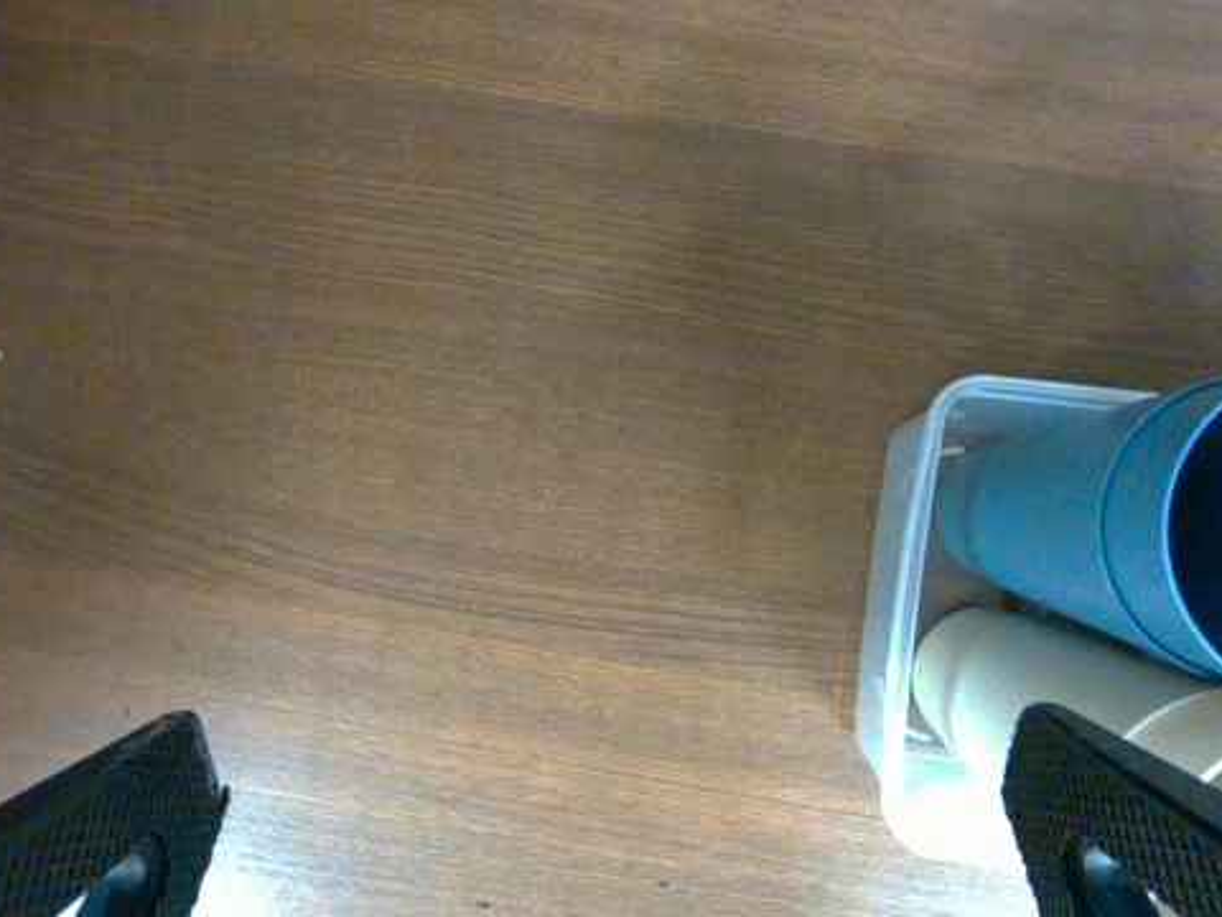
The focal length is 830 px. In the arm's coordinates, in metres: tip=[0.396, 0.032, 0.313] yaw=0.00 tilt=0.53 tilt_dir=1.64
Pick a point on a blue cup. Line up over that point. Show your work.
Blue cup: at (1210, 518)
Where the gripper would land: (644, 576)
Offset right in the picture ≈ 0.197 m
Offset up in the picture ≈ 0.030 m
Picture right, in the arm's axes = (cos(yaw), sin(yaw)) = (cos(0.00), sin(0.00)) = (1.000, 0.000)
Picture up, in the arm's axes = (-sin(yaw), cos(yaw)) = (0.000, 1.000)
Move = offset right × picture right + offset up × picture up = 0.197 × (1.000, 0.000) + 0.030 × (0.000, 1.000) = (0.197, 0.030) m
Target = tip + move = (0.396, 0.032) + (0.197, 0.030) = (0.593, 0.062) m
Length of the move = √(0.197² + 0.030²) = 0.199 m
Already lined up (within 0.02 m)? 0.199 ≥ 0.02, so no
